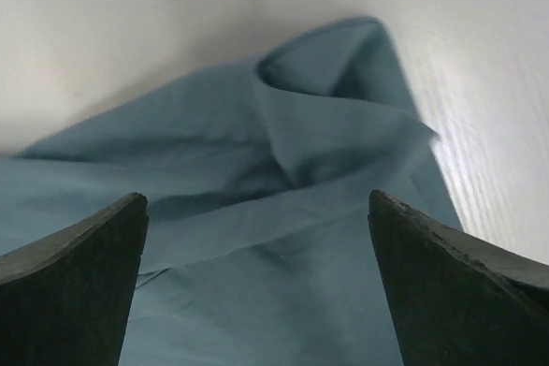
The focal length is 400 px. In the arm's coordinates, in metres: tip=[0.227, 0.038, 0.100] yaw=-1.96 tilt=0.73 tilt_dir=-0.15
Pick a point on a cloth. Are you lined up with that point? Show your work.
Cloth: pixel (256, 148)
Where the gripper would land if it went straight down: (286, 158)
Error right in the image ≈ -0.019 m
Error up in the image ≈ 0.004 m
Image right, in the arm's axes = (cos(yaw), sin(yaw)) = (cos(-1.96), sin(-1.96)) = (-0.379, -0.925)
Image up, in the arm's axes = (-sin(yaw), cos(yaw)) = (0.925, -0.379)
Move = error right × image right + error up × image up = -0.019 × (-0.379, -0.925) + 0.004 × (0.925, -0.379) = (0.011, 0.016) m
Goal = tip + move = (0.227, 0.038) + (0.011, 0.016) = (0.238, 0.054) m
Distance to move = √(0.011² + 0.016²) = 0.019 m
Lined up (within 0.02 m)? 0.019 < 0.02, so yes
